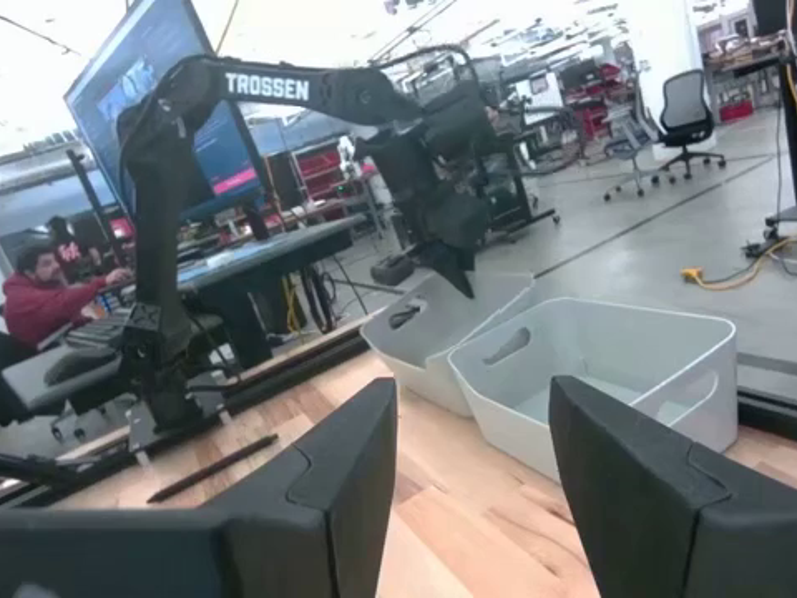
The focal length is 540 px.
1. Should the TCP slide left or right to align with the white bin at (655, 356)?
Right
2. How much more forward travel do the fingers need to be level with the white bin at (655, 356) in mm?
Approximately 291mm
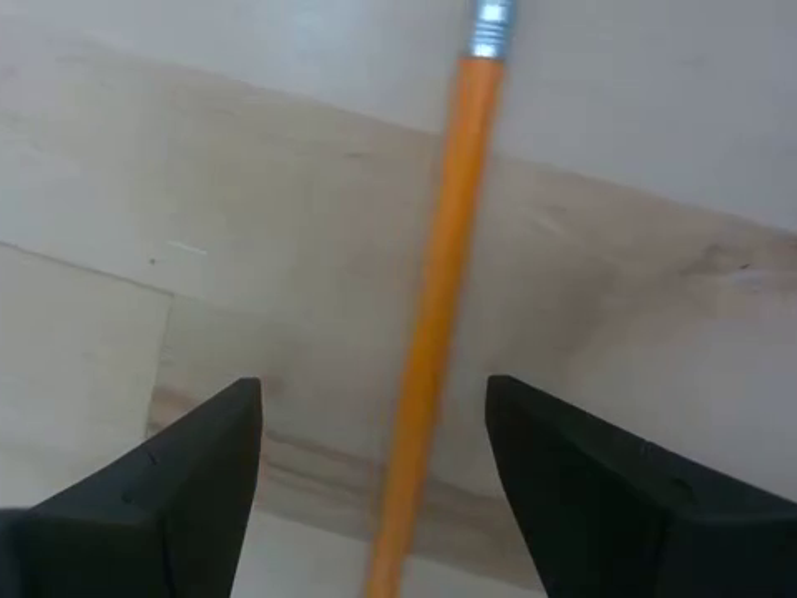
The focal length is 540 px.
3. Should the TCP slide left or right to align with the thin orange wooden pencil at (480, 72)?
Right
4. How much more forward travel do the fingers need to be level with the thin orange wooden pencil at (480, 72) in mm?
Approximately 7mm
